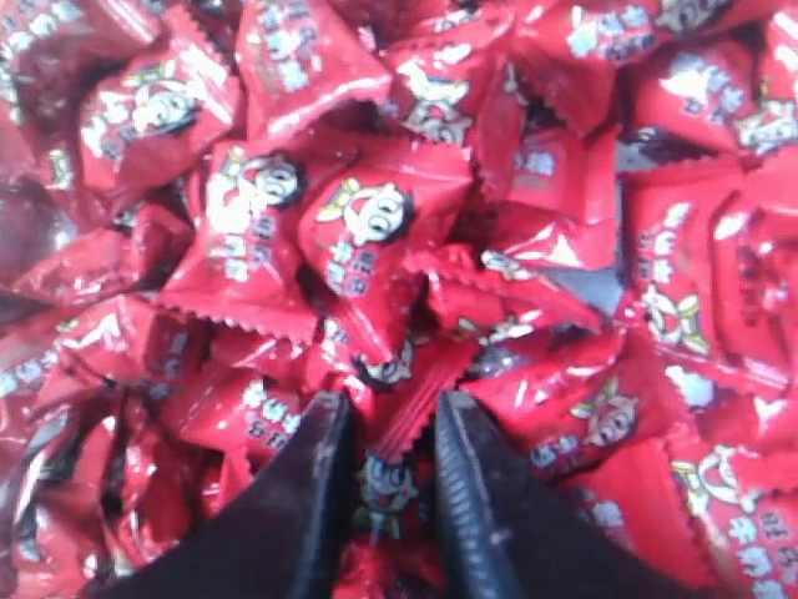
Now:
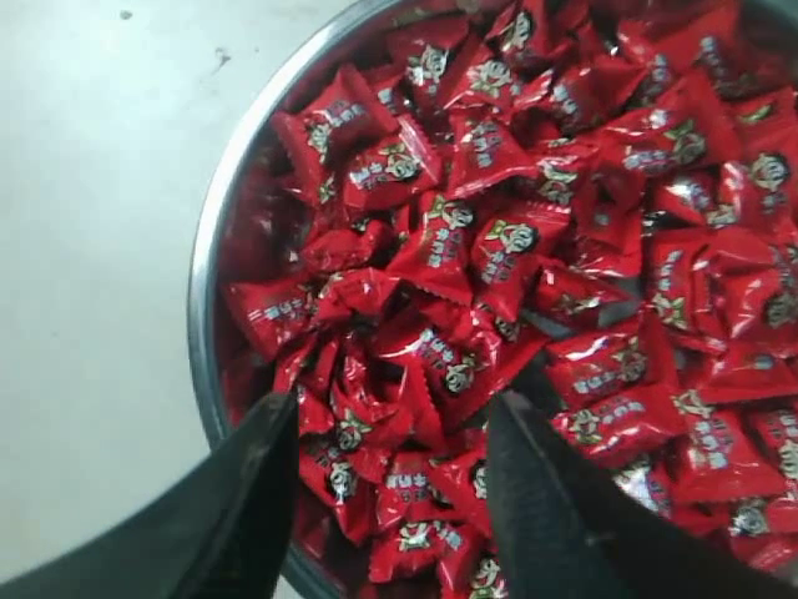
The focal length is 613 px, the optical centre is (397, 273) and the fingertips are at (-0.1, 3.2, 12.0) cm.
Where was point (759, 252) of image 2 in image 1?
out of view
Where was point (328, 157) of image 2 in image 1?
[32, 108]
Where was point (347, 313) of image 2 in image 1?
[95, 384]
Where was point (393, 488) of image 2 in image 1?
out of view
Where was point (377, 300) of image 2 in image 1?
[136, 354]
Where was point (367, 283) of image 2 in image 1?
[114, 328]
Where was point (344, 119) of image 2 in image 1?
[36, 34]
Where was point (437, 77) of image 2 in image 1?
out of view
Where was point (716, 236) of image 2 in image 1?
[757, 172]
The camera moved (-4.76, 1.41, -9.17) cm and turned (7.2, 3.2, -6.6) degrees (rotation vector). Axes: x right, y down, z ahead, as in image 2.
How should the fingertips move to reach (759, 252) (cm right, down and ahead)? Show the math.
Same point in image 1: out of view, so can't triangulate
Estimated depth ≈ 18.0 cm
Right of the camera = (x - centre x) * depth / focal length = (759 - 397) * 18.0 / 613 = 10.6 cm
Down from the camera = (y - centre y) * depth / focal length = (252 - 273) * 18.0 / 613 = -0.6 cm
Offset = (right, down, depth) - fingertips = (10.6, -0.6, 18.0) - (-0.1, 3.2, 12.0) = (10.7, -3.8, 6.0) cm
Would closing now pinch that exact spot? no
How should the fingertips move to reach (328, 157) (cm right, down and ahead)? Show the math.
Same point in image 1: (32, 108)
Lens distortion: small
Corrected for the turn = (32, 108) rotated by (-7.2, -3.2, 6.6) degrees = (13, 141)
Parallax in x = 13 - 328 = -315 px
Pixels from centre = 13 - 397 = -384 px
Depth = (focal length * move right - pixels from centre * move ahead) / parallax = (613 * (-4.76) - (-384) * (-9.17)) / (-315) = (-2917.88 - 3521.28) / (-315) = -6439.16 / (-315) = 20.4 cm
Right of the camera = (x - centre x) * depth / focal length = (328 - 397) * 20.4 / 613 = -2.3 cm
Down from the camera = (y - centre y) * depth / focal length = (157 - 273) * 20.4 / 613 = -3.9 cm
Offset = (right, down, depth) - fingertips = (-2.3, -3.9, 20.4) - (-0.1, 3.2, 12.0) = (-2.2, -7.1, 8.4) cm
Would closing now pinch that exact spot? no
